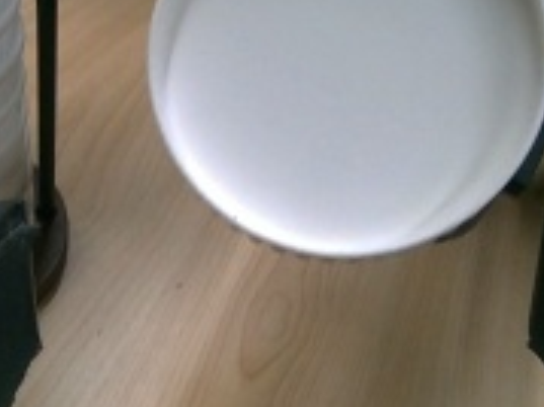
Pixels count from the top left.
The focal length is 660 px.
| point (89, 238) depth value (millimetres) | 283 |
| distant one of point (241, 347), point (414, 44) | point (241, 347) |
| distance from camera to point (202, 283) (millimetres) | 280 |
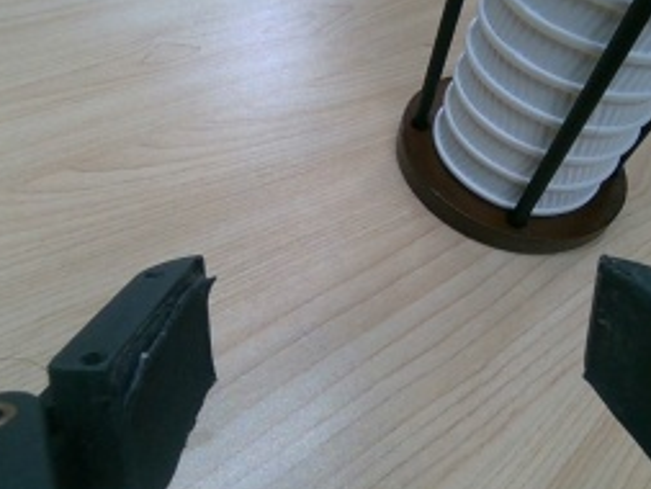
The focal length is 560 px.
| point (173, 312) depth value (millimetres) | 86 |
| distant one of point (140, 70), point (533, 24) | point (140, 70) |
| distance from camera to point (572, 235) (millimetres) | 230 |
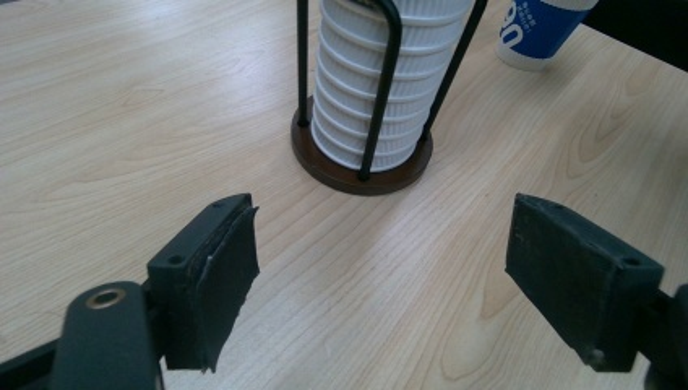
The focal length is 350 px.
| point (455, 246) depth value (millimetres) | 229 |
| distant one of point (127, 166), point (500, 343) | point (127, 166) |
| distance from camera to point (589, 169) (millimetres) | 291 |
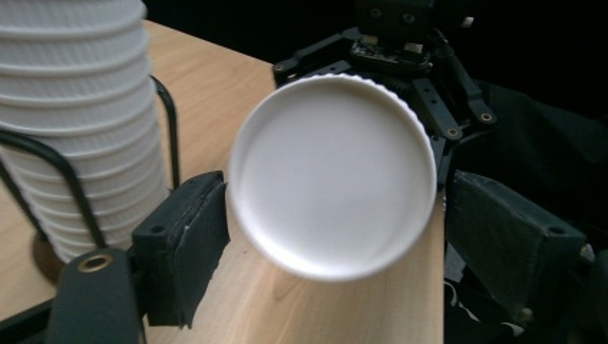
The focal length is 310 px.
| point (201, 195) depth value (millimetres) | 82 |
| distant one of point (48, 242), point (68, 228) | point (48, 242) |
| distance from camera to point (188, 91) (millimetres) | 436 |
